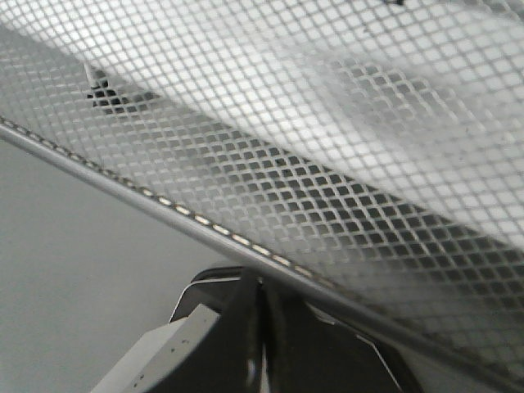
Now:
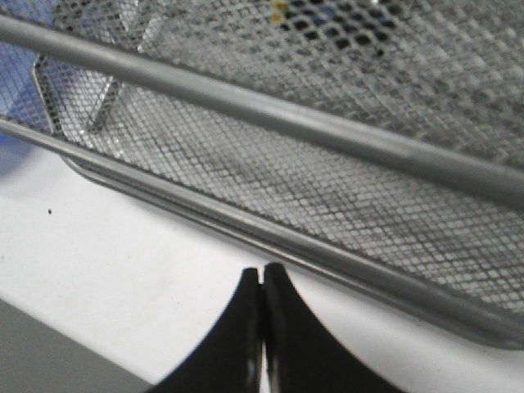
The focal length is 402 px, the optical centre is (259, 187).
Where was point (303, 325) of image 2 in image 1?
on the gripper
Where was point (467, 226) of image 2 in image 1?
out of view
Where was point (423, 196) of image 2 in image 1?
out of view
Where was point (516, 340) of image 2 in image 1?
out of view
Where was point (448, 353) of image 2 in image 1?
out of view
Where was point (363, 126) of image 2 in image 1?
moved
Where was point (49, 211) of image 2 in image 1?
out of view
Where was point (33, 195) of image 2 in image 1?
out of view
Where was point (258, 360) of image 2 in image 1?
on the gripper
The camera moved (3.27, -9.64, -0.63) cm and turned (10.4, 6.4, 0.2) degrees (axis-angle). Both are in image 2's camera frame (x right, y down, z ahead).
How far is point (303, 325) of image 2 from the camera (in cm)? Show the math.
In image 1: it moves with the camera, so can't triangulate
Depth by eye ≈ 8.1 cm
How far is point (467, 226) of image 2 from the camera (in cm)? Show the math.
In image 1: out of view, so can't triangulate
Depth by eye ≈ 21.0 cm
